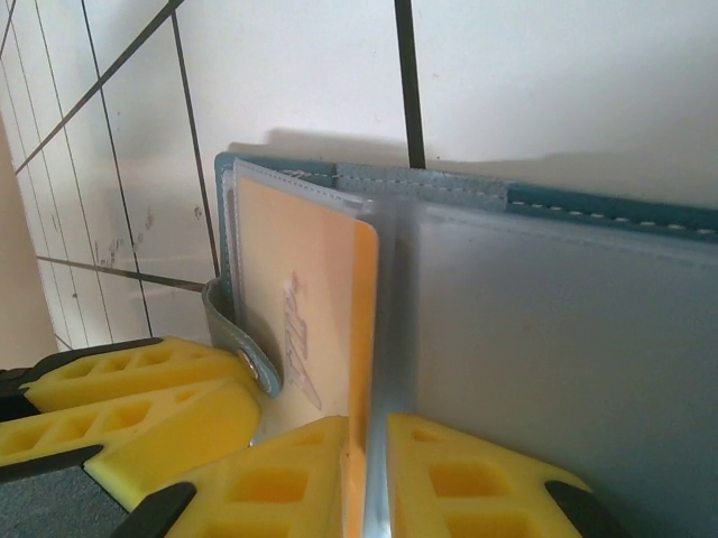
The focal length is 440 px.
From the camera's viewpoint, is pixel (x=458, y=90) closer in than the orange card @ (x=297, y=269)? Return a boolean.
true
I need the actual distance from pixel (x=458, y=90) to the orange card @ (x=297, y=269), not the on-screen one. Use cm. Round it.
approximately 5cm
Please verify whether the lens is less than 5cm from pixel (x=434, y=254). Return a boolean.
false
Compare pixel (x=571, y=193) with pixel (x=220, y=181): which one is closer to the camera?
pixel (x=571, y=193)
Measure pixel (x=423, y=373) to pixel (x=497, y=228), straight line. Use cm. Round it.
approximately 3cm
i need the depth for pixel (x=497, y=228)
Use cm. Round it.
approximately 7cm
What depth does the camera see pixel (x=423, y=373) at, in cm? Round it.
approximately 9cm
If you measured straight from pixel (x=220, y=181) to pixel (x=599, y=461) with a ruler, what would you get, in cm? Round it.
approximately 12cm
